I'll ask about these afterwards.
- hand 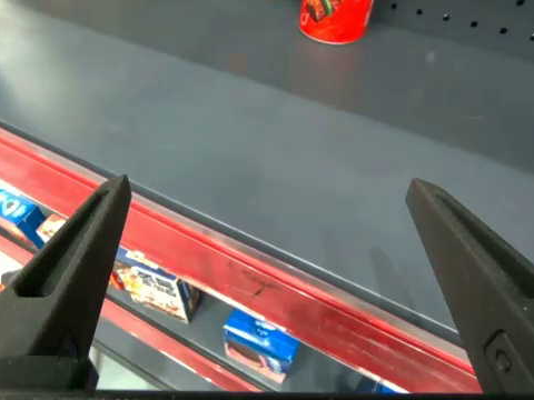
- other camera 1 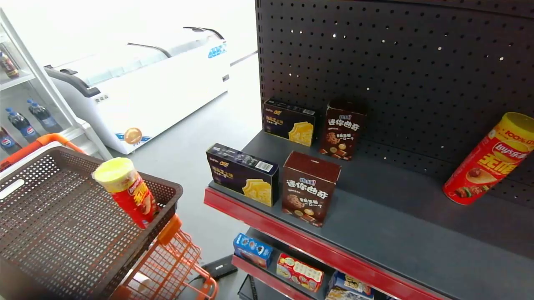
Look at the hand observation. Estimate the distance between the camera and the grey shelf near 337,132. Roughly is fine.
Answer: 28 cm
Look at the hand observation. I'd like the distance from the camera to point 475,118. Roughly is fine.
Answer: 30 cm
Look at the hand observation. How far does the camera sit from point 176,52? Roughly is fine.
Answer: 34 cm
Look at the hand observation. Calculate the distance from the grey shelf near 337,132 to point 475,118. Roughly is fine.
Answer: 11 cm
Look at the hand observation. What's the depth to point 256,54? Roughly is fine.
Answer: 34 cm
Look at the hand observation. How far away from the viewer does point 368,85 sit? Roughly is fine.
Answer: 32 cm
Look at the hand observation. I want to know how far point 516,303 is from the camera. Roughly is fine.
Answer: 8 cm
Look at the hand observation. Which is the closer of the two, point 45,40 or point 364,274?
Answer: point 364,274
